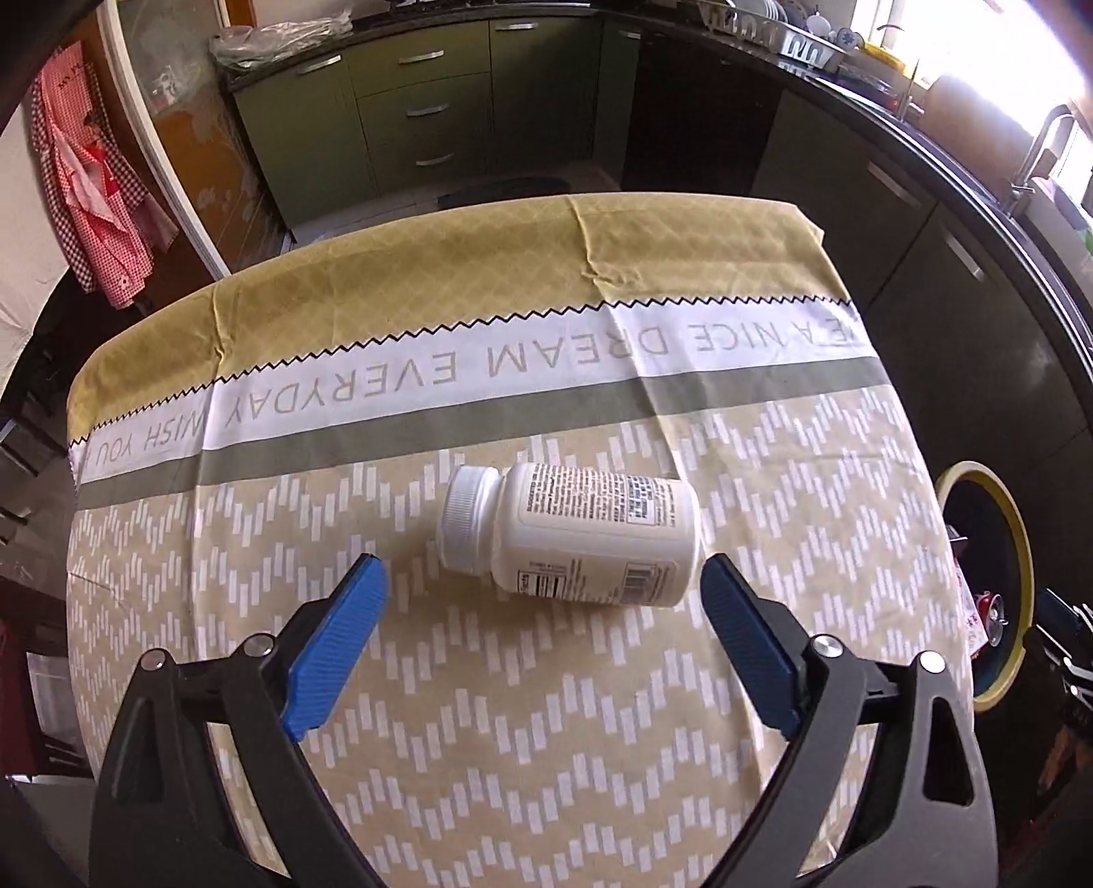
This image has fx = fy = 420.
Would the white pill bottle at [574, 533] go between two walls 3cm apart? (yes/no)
No
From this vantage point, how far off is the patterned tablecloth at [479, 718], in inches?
Roughly 5.3in from the viewpoint.
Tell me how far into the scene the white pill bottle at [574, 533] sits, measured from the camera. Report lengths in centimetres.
Its depth is about 12.3cm.
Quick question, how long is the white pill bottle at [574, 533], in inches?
Looks like 3.3in.
